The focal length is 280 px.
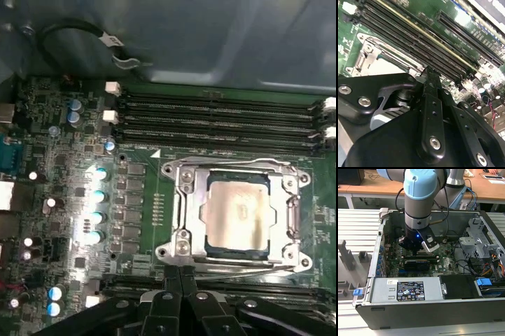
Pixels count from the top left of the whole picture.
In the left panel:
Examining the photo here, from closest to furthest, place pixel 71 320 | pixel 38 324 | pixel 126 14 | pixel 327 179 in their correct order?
1. pixel 71 320
2. pixel 126 14
3. pixel 38 324
4. pixel 327 179

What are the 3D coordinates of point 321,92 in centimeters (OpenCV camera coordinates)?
(11.0, -5.4, 20.1)

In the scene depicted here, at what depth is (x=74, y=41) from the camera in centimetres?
16.0

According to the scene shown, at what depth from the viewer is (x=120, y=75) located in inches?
7.78

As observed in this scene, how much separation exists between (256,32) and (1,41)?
13.0 centimetres

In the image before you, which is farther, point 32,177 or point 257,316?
point 32,177

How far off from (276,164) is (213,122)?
0.05 meters

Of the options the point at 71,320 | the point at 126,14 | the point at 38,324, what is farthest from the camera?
the point at 38,324

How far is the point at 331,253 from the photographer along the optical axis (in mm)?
186

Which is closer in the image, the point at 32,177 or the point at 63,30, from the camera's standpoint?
the point at 63,30

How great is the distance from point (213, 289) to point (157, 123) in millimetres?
115

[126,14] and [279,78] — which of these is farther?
[279,78]

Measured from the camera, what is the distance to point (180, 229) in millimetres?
181

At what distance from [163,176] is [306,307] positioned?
0.12m

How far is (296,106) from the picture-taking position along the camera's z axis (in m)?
0.20

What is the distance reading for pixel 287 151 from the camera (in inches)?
7.67

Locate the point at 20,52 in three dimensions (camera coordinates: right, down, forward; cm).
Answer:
(-8.3, -6.5, 15.3)

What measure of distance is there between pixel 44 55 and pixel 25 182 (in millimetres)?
84

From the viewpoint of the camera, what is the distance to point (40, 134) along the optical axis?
193 millimetres

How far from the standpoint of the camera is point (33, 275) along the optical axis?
17.0 centimetres

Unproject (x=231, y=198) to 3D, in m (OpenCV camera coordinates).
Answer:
(0.042, 0.019, 0.182)

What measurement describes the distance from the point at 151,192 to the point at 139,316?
0.299ft

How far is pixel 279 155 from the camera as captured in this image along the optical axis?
0.640 feet
